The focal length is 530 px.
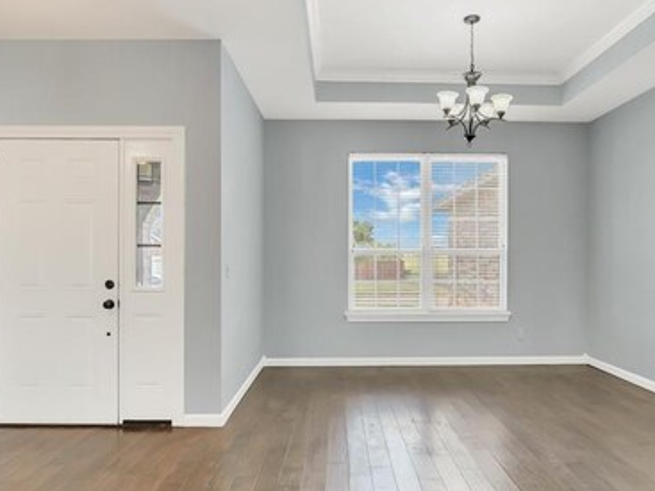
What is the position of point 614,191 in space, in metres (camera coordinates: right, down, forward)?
(3.14, -0.58, 5.65)

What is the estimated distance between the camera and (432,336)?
241 inches

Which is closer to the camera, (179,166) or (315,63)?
(179,166)

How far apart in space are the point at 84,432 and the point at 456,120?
3.95 meters

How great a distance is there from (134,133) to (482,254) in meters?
4.03

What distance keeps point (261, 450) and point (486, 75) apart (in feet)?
14.0

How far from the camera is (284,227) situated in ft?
20.3

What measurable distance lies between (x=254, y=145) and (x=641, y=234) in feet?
13.2

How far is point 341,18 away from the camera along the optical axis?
4.32 m

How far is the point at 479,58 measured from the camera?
514 centimetres

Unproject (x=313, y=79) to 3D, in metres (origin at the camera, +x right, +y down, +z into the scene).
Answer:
(-0.12, -1.52, 4.93)

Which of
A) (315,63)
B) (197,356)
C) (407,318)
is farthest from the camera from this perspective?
(407,318)

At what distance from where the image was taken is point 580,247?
6.19m

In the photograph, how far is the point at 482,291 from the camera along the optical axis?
20.3 ft

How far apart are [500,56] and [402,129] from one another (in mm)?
1455

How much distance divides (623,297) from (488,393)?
6.38 feet

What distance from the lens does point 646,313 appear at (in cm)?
504

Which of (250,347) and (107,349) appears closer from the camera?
(107,349)

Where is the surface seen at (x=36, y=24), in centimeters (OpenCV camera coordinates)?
(-204, -155, 386)

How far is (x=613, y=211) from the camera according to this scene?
569 cm

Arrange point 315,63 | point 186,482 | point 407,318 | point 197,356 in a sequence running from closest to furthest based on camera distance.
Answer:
point 186,482 < point 197,356 < point 315,63 < point 407,318

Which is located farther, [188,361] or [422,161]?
[422,161]

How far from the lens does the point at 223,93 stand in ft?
13.5
